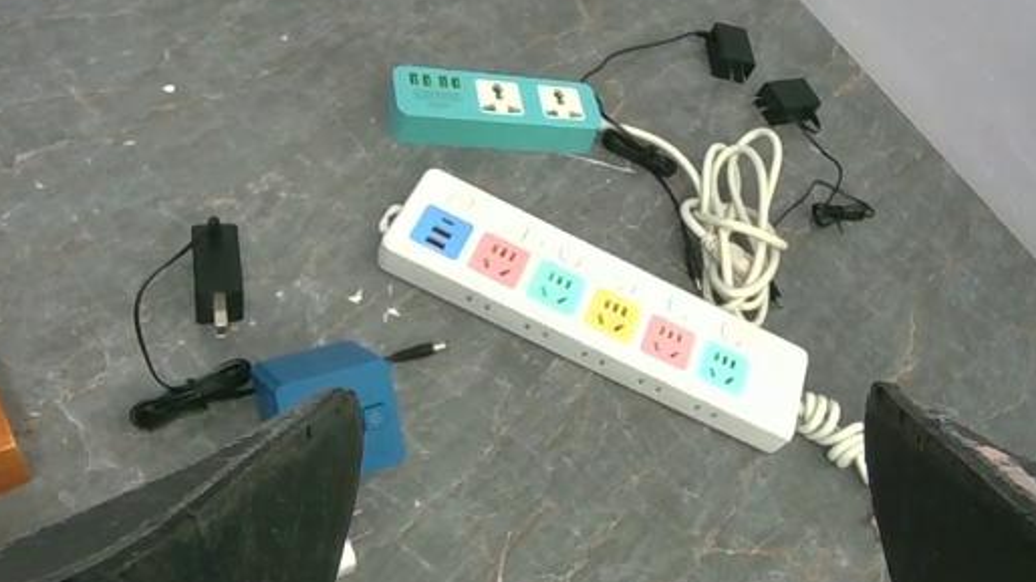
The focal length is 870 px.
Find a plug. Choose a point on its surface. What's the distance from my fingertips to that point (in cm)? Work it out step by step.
Where the fingertips would meet: at (609, 402), depth ≈ 14.9 cm
Plug: at (218, 268), depth ≈ 49.8 cm
Ahead = object depth − fingertip depth = 49.8 − 14.9 = 34.9 cm
Right of the fingertips ≈ -22.9 cm
Down from the fingertips ≈ -3.2 cm
Distance = √(ahead² + right² + down²) = √(34.9² + (-22.9)² + (-3.2)²) = 41.9 cm
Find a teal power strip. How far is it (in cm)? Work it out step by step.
Location: (472, 109)
Opposite edges: (389, 103), (599, 117)
Span in the image = √((599 − 389)² + (117 − 103)²) = 210 px
Real span ≈ 15.9 cm
Depth = focal length × real span / span in the image = 870 × 15.9 / 210 = 65.9 cm
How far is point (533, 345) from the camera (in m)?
0.586
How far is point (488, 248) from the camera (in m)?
0.578
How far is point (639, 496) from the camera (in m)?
0.554
